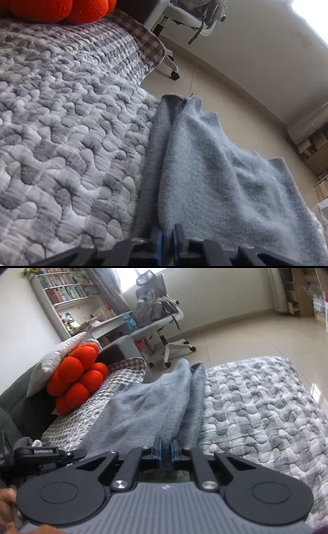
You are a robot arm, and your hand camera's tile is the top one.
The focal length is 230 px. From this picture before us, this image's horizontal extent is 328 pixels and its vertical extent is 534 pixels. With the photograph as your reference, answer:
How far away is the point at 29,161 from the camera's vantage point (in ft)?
0.526

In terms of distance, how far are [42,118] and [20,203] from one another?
0.310ft

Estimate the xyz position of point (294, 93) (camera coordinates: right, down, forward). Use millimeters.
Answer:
(1365, -472, 2155)

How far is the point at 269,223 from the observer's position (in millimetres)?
222

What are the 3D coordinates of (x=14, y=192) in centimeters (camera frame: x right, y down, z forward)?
(-10.7, 3.7, 13.5)

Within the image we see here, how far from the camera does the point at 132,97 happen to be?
307 mm

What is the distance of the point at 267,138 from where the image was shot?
1.906 m

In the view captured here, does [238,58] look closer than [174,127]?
No

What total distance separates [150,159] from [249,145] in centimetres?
146.8

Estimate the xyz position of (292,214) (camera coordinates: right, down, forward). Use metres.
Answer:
(0.182, 0.107, 0.274)

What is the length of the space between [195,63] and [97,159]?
7.095 ft

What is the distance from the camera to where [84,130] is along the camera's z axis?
0.218m

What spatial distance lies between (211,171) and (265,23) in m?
2.197

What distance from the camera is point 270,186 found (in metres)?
0.291

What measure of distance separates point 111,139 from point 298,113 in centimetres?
254.0

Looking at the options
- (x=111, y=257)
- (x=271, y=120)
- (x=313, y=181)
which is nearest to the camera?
(x=111, y=257)

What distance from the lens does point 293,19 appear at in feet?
5.883

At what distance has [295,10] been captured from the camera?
175.3cm

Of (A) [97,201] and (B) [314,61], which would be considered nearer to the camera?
(A) [97,201]

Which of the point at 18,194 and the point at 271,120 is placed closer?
the point at 18,194

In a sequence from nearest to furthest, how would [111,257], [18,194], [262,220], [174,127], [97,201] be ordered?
[111,257]
[18,194]
[97,201]
[262,220]
[174,127]

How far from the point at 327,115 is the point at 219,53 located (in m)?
1.274

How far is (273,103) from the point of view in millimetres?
2267
